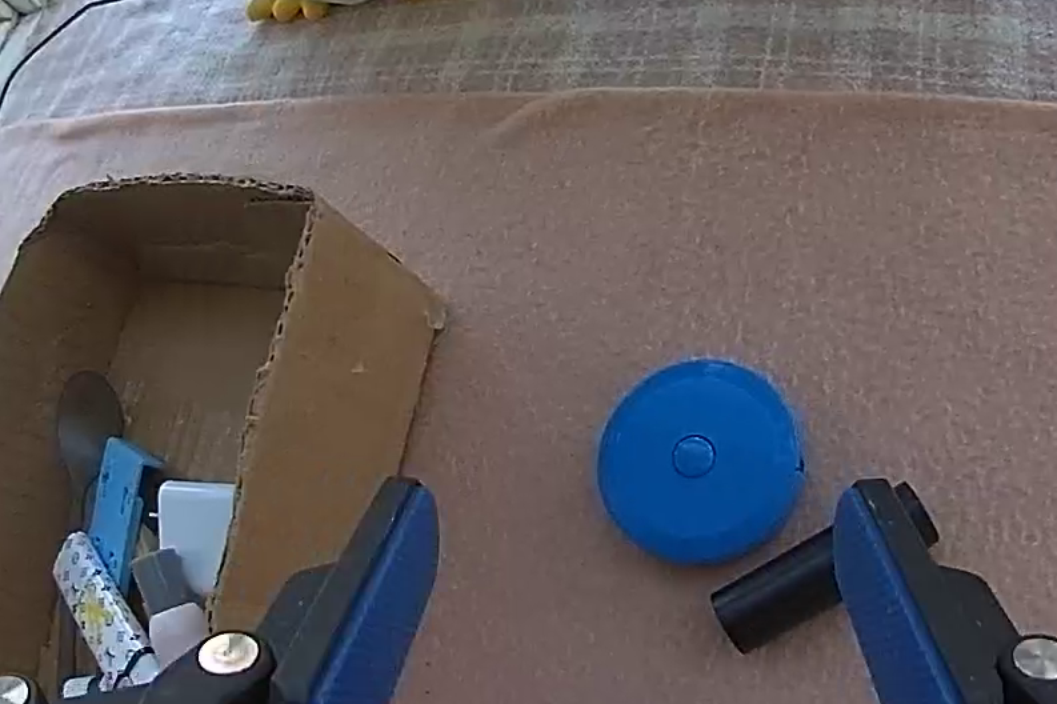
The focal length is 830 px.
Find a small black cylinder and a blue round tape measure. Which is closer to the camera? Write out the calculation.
Small black cylinder: pixel (796, 586), depth ≈ 17.0 cm
Blue round tape measure: pixel (699, 452), depth ≈ 19.1 cm
Depths: 17.0 < 19.1
Closer to the camera: small black cylinder
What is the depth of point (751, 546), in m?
0.180
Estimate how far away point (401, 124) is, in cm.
29.1
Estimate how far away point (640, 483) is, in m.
0.192
